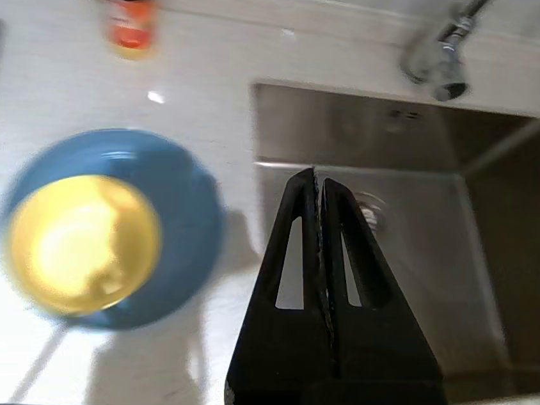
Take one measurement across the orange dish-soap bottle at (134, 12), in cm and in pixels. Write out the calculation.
True span ≈ 5.4 cm
Edges: (105, 12), (155, 12)
Span in pixels = 155 − 105 = 50 px
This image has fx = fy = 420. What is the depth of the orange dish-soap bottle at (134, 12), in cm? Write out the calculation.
Distance from the camera = focal length × true span / span in pixels = 420 × 5.4 / 50 = 45.4 cm
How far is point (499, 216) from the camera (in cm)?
77.4
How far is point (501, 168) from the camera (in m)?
0.778
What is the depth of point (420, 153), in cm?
75.5
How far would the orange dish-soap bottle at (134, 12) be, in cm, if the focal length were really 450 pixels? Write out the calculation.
Distance from the camera = focal length × true span / span in pixels = 450 × 5.4 / 50 = 48.6 cm
